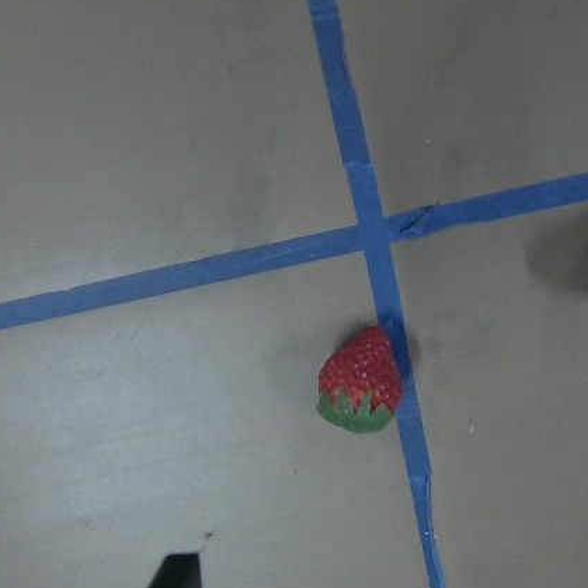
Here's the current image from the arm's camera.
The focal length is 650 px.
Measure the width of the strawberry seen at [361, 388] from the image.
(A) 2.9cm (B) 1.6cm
A
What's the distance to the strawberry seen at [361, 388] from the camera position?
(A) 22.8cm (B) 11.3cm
A
